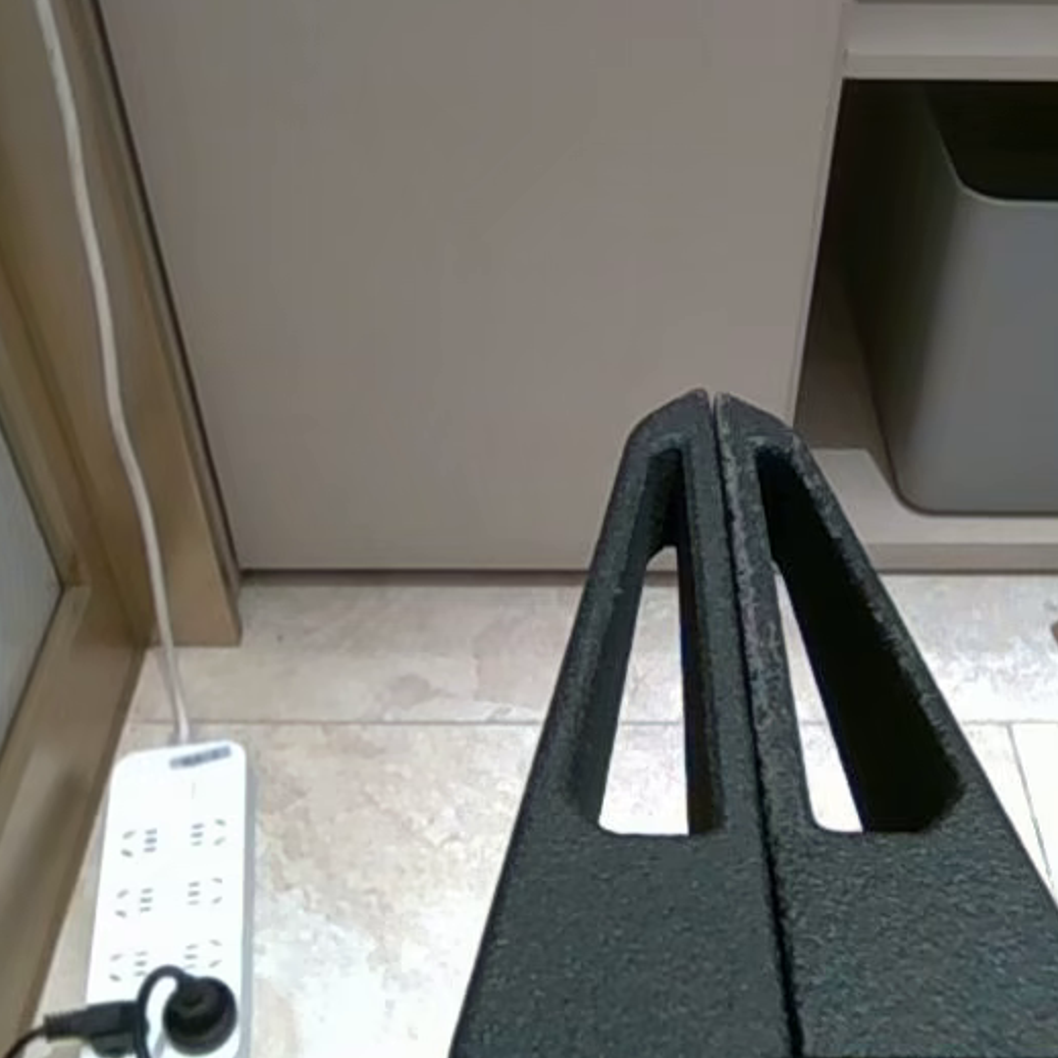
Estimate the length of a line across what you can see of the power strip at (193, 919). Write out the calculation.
Physical size ~ 9.3 cm
Edge pixels: (94, 919), (249, 919)
Apparent size = 249 - 94 = 155 px
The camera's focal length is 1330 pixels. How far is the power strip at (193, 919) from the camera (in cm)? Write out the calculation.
Distance = focal length * physical size / apparent size = 1330 * 9.3 / 155 = 79.8 cm
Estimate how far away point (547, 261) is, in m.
0.830
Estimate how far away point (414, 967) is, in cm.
81.9
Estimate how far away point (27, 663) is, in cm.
81.7
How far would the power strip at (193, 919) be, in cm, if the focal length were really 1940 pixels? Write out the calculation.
Distance = focal length * physical size / apparent size = 1940 * 9.3 / 155 = 116.4 cm
